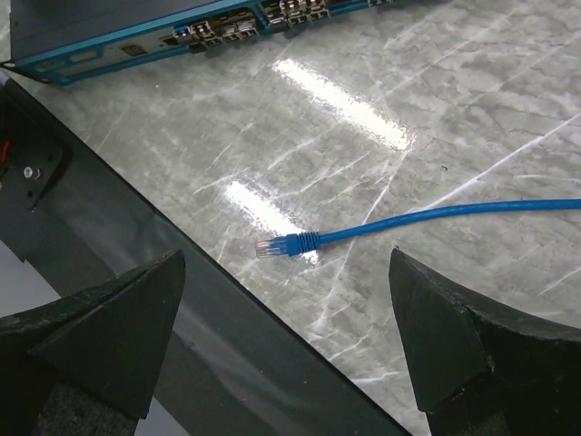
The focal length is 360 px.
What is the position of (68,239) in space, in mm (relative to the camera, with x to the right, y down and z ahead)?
(-204, 21, 315)

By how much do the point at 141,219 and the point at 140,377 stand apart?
20.8 centimetres

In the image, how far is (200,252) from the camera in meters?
0.279

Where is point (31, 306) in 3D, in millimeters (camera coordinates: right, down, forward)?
(-248, 84, 329)

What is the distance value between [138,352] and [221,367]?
175mm

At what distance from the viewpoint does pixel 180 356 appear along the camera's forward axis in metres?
0.277

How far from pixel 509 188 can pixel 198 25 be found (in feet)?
0.757

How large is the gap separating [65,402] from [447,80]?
24.7 cm

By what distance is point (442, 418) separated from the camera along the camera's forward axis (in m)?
0.094

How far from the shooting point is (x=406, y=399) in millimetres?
230

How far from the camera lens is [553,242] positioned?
208 mm

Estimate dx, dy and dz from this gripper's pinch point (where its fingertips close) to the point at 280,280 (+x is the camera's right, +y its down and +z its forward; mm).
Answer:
(-7, 28, 109)

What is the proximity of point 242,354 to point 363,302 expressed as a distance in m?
0.098

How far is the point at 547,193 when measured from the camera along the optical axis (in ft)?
0.688

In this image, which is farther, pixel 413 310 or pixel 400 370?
pixel 400 370

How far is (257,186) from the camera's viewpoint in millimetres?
266

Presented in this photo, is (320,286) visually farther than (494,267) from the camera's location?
Yes

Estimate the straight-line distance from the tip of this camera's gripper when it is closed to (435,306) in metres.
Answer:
0.067

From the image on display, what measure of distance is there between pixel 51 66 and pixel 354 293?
0.995ft

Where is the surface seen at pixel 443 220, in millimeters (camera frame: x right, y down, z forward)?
(93, 3, 226)

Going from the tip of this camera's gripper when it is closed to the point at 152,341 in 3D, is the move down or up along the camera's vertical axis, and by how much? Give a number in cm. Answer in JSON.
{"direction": "down", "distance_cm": 2.3}

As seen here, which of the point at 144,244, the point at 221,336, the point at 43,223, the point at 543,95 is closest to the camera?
the point at 543,95

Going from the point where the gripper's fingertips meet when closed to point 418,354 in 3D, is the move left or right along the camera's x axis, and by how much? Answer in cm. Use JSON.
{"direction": "right", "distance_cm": 4.4}

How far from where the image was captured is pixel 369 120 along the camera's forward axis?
0.243 meters

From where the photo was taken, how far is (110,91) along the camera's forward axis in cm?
31.2

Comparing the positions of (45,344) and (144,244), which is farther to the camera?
(144,244)

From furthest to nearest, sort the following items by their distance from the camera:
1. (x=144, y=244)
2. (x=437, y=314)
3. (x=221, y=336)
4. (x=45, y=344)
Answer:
(x=144, y=244)
(x=221, y=336)
(x=437, y=314)
(x=45, y=344)
